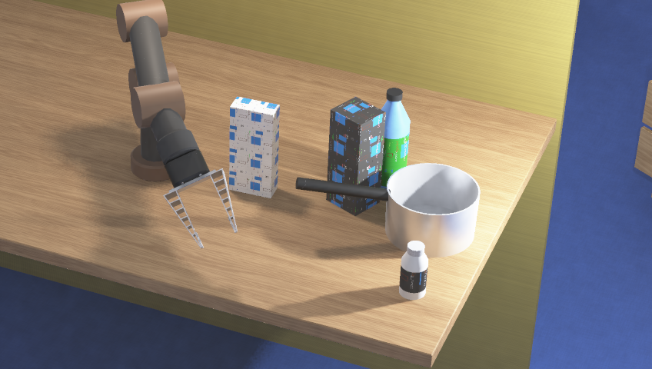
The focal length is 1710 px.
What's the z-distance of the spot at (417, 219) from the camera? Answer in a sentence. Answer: Measured from the camera, the spot at (417, 219) is 304 cm away.
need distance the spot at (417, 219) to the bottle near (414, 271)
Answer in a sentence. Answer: In the real scene, the spot at (417, 219) and the bottle near (414, 271) are separated by 13 cm, point to point.
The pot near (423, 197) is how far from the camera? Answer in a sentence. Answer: By my estimate, the pot near (423, 197) is 321 cm from the camera.
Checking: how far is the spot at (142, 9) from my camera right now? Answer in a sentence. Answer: The z-distance from the camera to the spot at (142, 9) is 316 cm.
